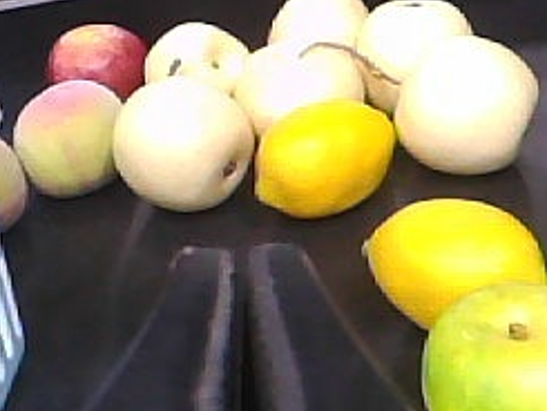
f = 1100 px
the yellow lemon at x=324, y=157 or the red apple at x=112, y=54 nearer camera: the yellow lemon
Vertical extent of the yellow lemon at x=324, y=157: 5.3 cm
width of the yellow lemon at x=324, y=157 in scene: 8.0 cm
